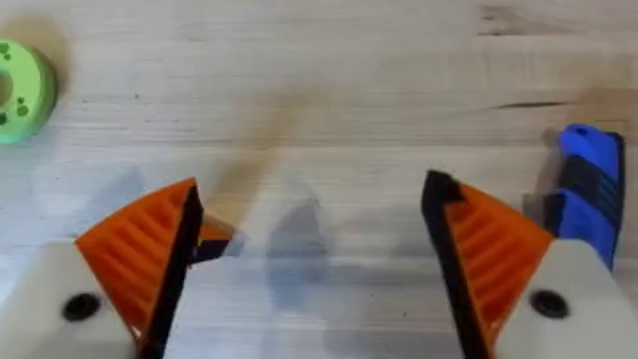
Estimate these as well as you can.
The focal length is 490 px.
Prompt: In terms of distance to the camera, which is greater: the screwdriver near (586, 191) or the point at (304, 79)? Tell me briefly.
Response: That's the point at (304, 79).

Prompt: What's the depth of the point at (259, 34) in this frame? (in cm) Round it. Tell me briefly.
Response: 43 cm or so.

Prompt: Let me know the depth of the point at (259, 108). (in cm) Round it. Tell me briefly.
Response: 42 cm or so.

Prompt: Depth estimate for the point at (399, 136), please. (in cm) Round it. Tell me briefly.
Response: Close to 41 cm.

